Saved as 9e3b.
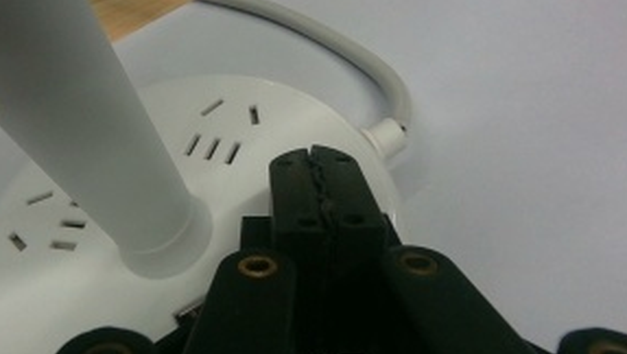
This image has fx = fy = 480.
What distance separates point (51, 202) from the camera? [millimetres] 125 millimeters
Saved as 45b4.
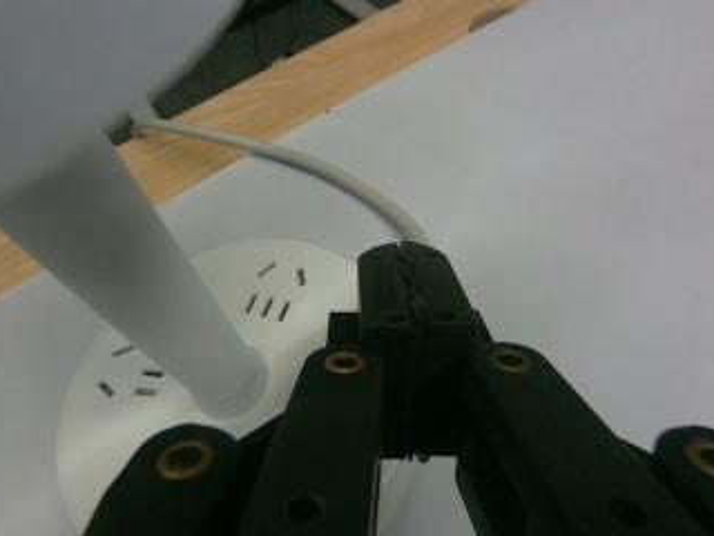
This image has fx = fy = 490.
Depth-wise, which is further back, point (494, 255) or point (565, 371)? point (494, 255)
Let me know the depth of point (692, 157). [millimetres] 214 millimeters
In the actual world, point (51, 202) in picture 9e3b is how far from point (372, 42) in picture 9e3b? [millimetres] 130 millimeters
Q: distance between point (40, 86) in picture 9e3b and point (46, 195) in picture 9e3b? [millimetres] 75 millimeters
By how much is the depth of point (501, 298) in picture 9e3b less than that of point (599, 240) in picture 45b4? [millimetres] 66 millimeters
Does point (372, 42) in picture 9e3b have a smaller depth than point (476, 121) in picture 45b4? yes
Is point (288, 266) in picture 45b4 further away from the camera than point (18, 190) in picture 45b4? yes
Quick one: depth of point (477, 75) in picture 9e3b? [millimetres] 175 millimeters
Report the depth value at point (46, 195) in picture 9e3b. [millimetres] 127 millimeters
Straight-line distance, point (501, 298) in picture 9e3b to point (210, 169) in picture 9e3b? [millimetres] 85 millimeters
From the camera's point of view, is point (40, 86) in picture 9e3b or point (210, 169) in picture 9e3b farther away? point (210, 169) in picture 9e3b
